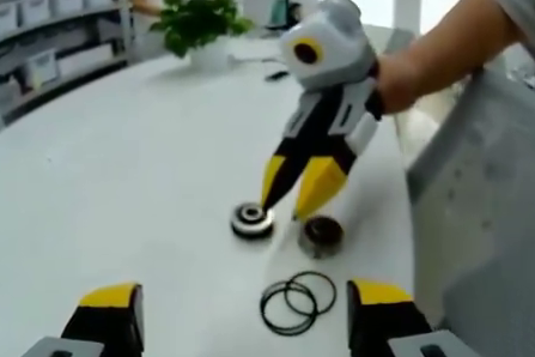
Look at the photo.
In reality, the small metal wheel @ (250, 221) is 40 mm wide.
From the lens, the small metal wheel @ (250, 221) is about 234 mm away.
